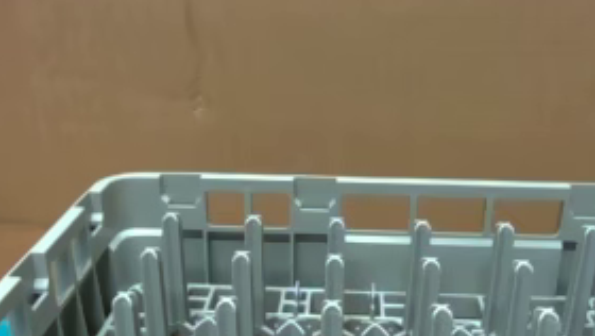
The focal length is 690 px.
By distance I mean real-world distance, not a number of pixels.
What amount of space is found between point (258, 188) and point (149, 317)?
0.407 ft

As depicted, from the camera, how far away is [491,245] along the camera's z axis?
475 millimetres

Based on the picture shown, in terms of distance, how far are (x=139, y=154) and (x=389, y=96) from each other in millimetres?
225

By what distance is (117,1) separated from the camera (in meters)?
0.582

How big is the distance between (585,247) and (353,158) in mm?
212

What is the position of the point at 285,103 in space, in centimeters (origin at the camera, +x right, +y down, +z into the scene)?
(-1.0, -5.3, 59.2)

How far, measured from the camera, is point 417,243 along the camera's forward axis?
0.473 metres

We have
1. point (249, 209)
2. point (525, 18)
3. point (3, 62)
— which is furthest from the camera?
point (3, 62)

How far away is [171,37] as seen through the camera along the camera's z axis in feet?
1.922

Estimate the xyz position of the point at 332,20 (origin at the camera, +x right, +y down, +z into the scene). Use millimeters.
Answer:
(28, -116, 568)

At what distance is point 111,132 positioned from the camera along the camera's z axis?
61.7 cm

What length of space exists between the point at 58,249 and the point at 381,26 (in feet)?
1.025

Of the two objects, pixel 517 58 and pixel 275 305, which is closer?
pixel 275 305

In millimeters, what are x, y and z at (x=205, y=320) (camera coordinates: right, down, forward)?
(-58, 95, 424)

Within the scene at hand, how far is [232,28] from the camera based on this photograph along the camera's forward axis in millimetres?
578

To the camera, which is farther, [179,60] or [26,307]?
[179,60]

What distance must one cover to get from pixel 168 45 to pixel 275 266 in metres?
0.214

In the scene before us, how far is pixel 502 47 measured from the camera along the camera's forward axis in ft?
1.839

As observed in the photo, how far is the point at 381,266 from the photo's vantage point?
1.600ft

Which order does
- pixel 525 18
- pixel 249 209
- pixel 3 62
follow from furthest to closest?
1. pixel 3 62
2. pixel 525 18
3. pixel 249 209

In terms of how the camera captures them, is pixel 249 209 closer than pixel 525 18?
Yes

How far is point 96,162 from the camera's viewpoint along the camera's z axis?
2.057 feet

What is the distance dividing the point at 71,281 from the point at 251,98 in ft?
0.805
